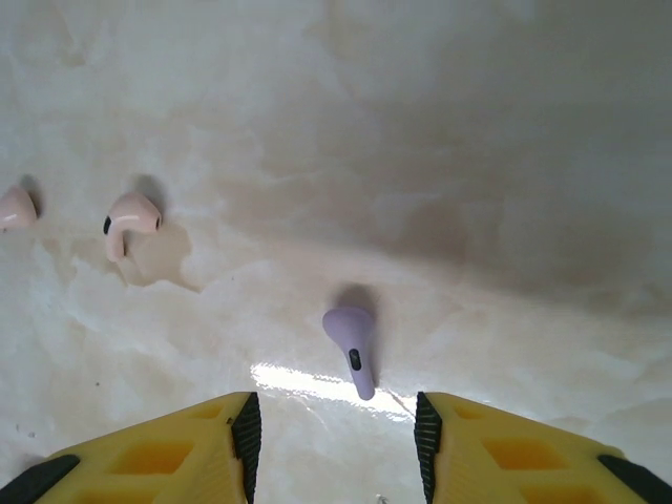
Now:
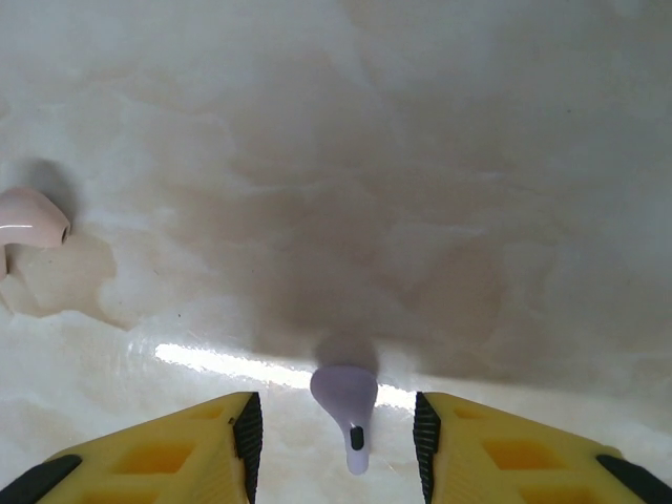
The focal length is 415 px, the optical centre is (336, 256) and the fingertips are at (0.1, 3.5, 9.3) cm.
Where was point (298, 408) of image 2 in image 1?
[319, 347]
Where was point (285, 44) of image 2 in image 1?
[290, 76]
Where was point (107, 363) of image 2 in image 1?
[186, 318]
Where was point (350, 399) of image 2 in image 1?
[351, 331]
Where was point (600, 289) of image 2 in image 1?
[545, 233]
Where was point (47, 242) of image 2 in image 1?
[147, 228]
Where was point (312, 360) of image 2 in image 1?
[325, 304]
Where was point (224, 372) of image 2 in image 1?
[264, 320]
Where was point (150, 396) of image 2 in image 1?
[215, 343]
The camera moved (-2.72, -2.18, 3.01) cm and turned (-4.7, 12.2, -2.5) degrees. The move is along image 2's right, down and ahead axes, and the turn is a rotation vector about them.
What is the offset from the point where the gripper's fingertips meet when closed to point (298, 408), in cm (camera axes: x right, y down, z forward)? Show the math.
Same point in image 1: (319, 347)
Lens distortion: small
Corrected for the turn = (319, 347) rotated by (4.7, -12.2, 2.5) degrees = (226, 311)
Shift in y = 311 - 408 = -97 px
Pixels from centre = 311 - 256 = 55 px
Depth = (focal length * move down - pixels from centre * move ahead) / shift = (415 * (-2.18) - 55 * 3.01) / (-97) = (-904.7 - 165.55) / (-97) = -1070.25 / (-97) = 11.0 cm
Right of the camera = (x - centre x) * depth / focal length = (298 - 336) * 11.0 / 415 = -1.0 cm
Down from the camera = (y - centre y) * depth / focal length = (408 - 256) * 11.0 / 415 = 4.0 cm
Offset = (right, down, depth) - fingertips = (-1.0, 4.0, 11.0) - (0.1, 3.5, 9.3) = (-1.1, 0.5, 1.7) cm
If I closed now, would that point be between the fingertips? maybe
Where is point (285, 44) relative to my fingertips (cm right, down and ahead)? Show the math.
Same point in image 1: (290, 76)
Lens distortion: small
Corrected for the turn = (290, 76) rotated by (4.7, -12.2, 2.5) degrees = (203, 20)
Shift in x = 203 - 285 = -82 px
Pixels from centre = 203 - 336 = -133 px
Depth = (focal length * move right - pixels from centre * move ahead) / shift = (415 * (-2.72) - (-133) * 3.01) / (-82) = (-1128.8 - (-400.33)) / (-82) = -728.47 / (-82) = 8.9 cm
Right of the camera = (x - centre x) * depth / focal length = (285 - 336) * 8.9 / 415 = -1.1 cm
Down from the camera = (y - centre y) * depth / focal length = (44 - 256) * 8.9 / 415 = -4.5 cm
Offset = (right, down, depth) - fingertips = (-1.1, -4.5, 8.9) - (0.1, 3.5, 9.3) = (-1.2, -8.0, -0.4) cm
If I closed now, would that point be between the fingertips? no
